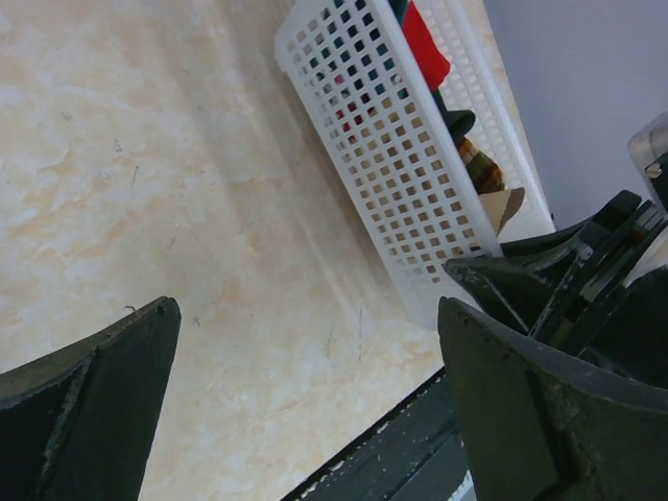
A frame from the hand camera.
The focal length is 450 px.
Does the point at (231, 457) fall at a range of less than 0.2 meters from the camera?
no

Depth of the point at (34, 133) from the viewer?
0.292 meters

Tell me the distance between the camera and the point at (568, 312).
0.251 meters

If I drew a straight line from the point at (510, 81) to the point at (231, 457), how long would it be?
0.720 meters

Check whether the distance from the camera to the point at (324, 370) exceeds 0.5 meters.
no

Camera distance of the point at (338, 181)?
0.458 meters

